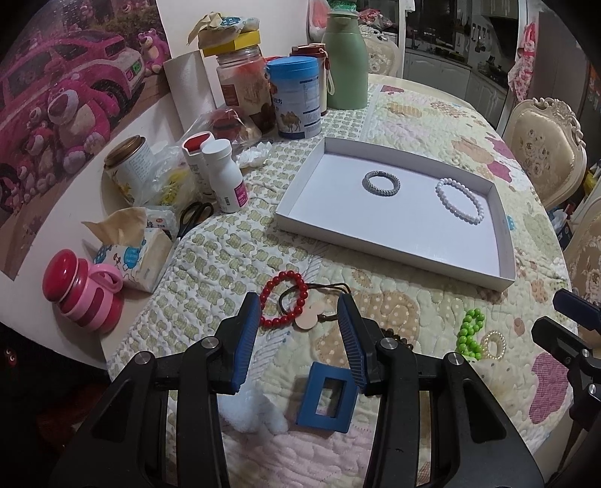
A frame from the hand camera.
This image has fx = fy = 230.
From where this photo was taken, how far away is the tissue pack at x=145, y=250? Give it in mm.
270
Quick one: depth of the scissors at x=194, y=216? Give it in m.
0.347
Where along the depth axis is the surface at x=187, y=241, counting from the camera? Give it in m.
0.302
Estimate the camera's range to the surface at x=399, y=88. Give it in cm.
66.5
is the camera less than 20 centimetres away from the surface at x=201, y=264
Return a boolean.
False
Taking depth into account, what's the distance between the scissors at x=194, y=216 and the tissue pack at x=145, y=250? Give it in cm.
10.3
